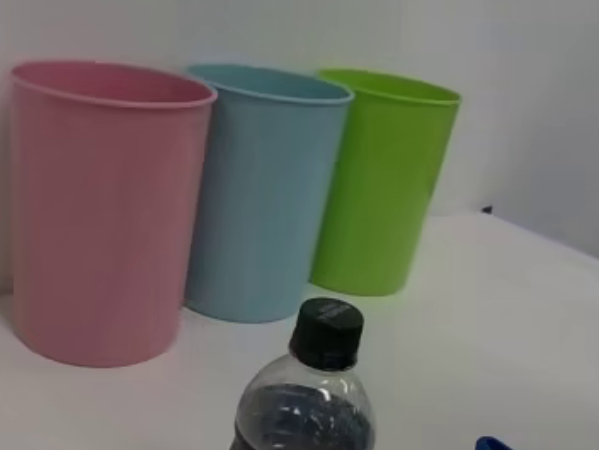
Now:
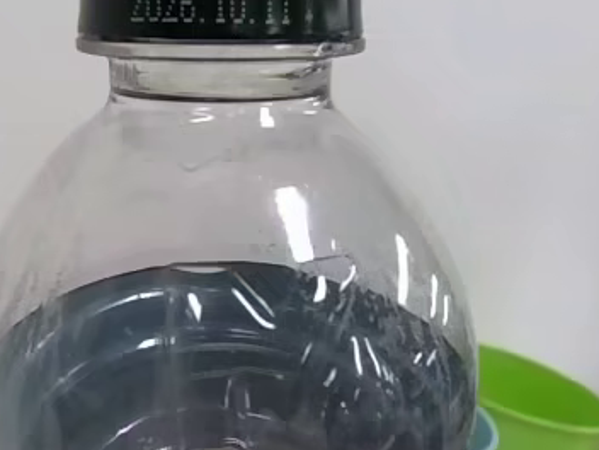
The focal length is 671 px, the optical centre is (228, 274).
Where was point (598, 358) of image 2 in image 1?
[506, 96]
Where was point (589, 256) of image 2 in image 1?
out of view
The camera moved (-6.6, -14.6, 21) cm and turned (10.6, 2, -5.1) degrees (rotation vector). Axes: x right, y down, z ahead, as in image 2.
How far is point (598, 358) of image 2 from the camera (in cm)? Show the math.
Same point in image 1: (506, 96)
Lens distortion: small
Without the rotation = (506, 96) rotated by (-10.6, -2, 5.1) degrees = (480, 248)
Disparity in x = 480 - 598 = -118 px
Pixels from centre = 480 - 228 = 252 px
Depth = (focal length * move right - pixels from centre * move ahead) / disparity = (671 * (-6.6) - 252 * 21) / (-118) = (-4428.6 - 5292) / (-118) = -9720.6 / (-118) = 82.4 cm
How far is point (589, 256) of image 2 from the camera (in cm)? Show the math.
Same point in image 1: out of view, so can't triangulate
Estimated depth ~ 71.1 cm
